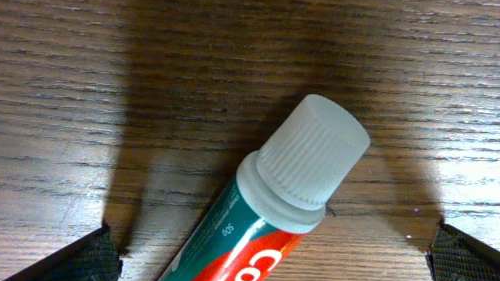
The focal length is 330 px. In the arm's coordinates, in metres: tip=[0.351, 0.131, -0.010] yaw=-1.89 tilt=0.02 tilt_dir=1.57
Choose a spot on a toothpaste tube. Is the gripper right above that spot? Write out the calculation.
Toothpaste tube: at (268, 209)
Spot straight below the gripper: (273, 239)
Offset right in the image ~ -0.001 m
Offset up in the image ~ 0.028 m
Image right, in the arm's axes = (cos(yaw), sin(yaw)) = (cos(-1.89), sin(-1.89)) = (-0.314, -0.949)
Image up, in the arm's axes = (-sin(yaw), cos(yaw)) = (0.949, -0.314)
Move = offset right * image right + offset up * image up = -0.001 * (-0.314, -0.949) + 0.028 * (0.949, -0.314) = (0.027, -0.008) m
New position = tip + move = (0.351, 0.131) + (0.027, -0.008) = (0.378, 0.123) m
Distance to move = sqrt(0.027**2 + (-0.008)**2) = 0.028 m
Lined up (within 0.02 m)? 0.028 >= 0.02, so no
